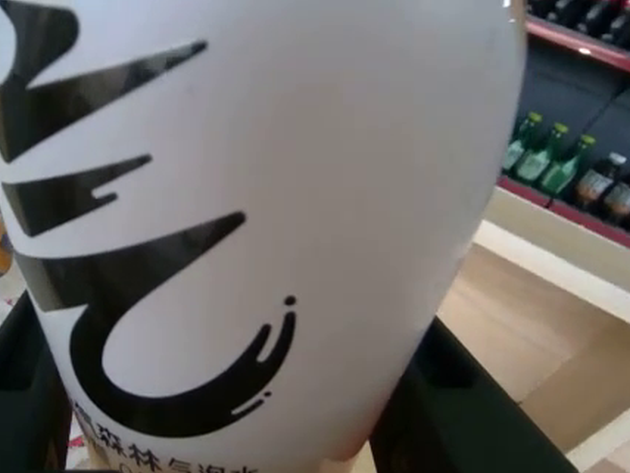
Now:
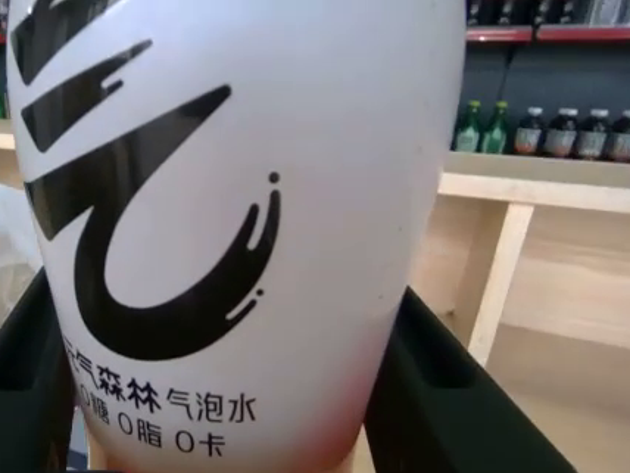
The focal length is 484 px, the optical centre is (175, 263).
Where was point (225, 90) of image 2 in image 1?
moved
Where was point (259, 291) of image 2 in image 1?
moved
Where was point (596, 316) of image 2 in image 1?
out of view
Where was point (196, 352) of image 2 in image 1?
moved
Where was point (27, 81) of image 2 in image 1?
on the gripper
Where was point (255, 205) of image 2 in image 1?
moved
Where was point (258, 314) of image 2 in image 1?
moved
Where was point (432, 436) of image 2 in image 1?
on the gripper
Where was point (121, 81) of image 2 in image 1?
moved
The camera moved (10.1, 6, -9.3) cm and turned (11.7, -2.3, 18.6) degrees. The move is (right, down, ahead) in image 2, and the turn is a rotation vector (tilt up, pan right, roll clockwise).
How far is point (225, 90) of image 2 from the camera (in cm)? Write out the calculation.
In image 1: it moved, so can't triangulate
Depth by eye ≈ 5.2 cm
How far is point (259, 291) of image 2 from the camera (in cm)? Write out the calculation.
In image 1: it moved, so can't triangulate
Depth by eye ≈ 6.4 cm
